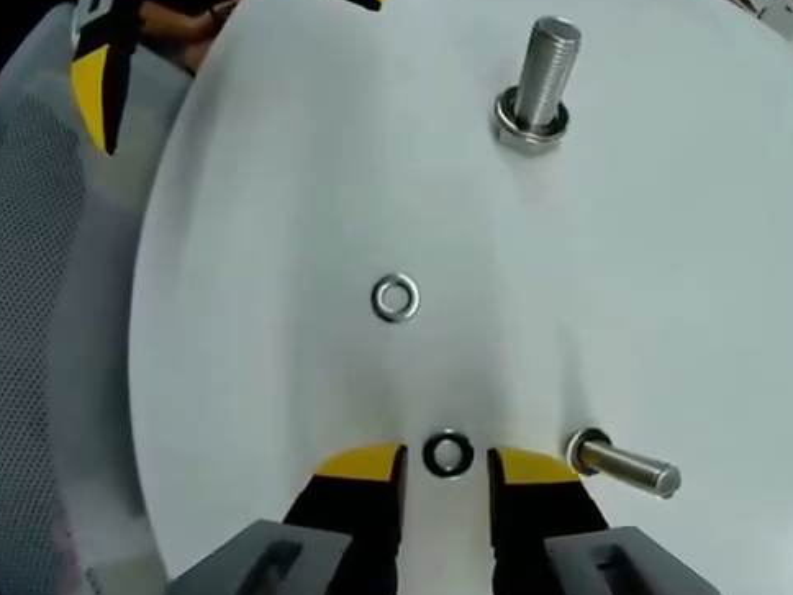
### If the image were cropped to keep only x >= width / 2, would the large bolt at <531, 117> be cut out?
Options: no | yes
no

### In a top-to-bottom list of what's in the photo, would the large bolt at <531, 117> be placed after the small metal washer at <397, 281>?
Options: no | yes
no

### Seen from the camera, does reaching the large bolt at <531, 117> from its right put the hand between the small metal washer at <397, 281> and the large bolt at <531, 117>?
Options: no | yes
no

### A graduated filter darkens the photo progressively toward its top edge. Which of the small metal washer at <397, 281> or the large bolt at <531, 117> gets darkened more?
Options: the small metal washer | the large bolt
the large bolt

